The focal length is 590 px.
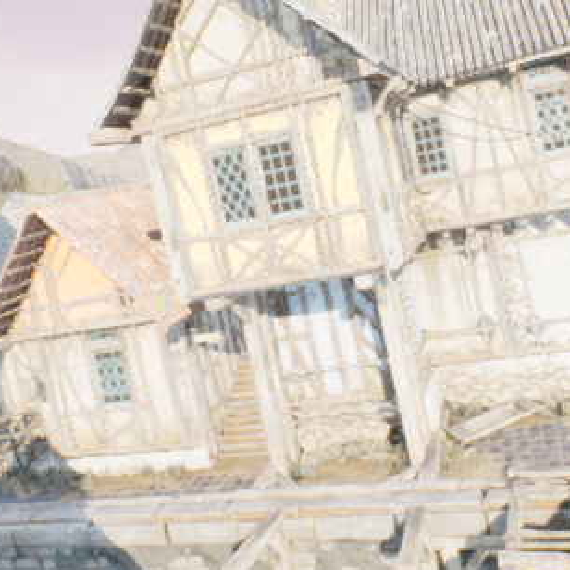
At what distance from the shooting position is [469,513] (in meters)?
9.90

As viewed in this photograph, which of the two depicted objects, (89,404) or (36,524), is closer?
(36,524)

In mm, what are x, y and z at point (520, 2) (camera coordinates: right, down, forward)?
(4805, -5725, 10907)

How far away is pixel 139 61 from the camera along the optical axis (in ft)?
30.7

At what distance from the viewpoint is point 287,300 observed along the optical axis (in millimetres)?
12544

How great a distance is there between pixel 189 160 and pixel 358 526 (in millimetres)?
6737

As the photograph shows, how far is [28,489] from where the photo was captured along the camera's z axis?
14.7m

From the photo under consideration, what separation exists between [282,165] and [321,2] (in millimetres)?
5434

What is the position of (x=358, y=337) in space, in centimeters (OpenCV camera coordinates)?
(150, 96, 1218)

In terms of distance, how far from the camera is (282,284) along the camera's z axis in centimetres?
1009

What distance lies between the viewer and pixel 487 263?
12477mm

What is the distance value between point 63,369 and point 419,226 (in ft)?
28.9

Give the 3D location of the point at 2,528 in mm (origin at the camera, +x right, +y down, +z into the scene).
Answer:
(-5564, 4658, 13391)

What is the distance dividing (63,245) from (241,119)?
6049mm

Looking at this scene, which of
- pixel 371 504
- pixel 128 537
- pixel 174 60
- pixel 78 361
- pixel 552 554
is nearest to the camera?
pixel 552 554

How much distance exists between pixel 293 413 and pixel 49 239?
660 centimetres

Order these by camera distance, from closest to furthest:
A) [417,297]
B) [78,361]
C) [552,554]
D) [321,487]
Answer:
[552,554] → [321,487] → [417,297] → [78,361]

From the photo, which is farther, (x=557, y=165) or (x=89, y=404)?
(x=89, y=404)

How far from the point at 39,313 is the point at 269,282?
6732 millimetres

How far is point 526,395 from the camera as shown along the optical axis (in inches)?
500

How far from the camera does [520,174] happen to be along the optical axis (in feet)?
36.8

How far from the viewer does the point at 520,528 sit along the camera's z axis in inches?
356

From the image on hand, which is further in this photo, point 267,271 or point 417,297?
point 417,297
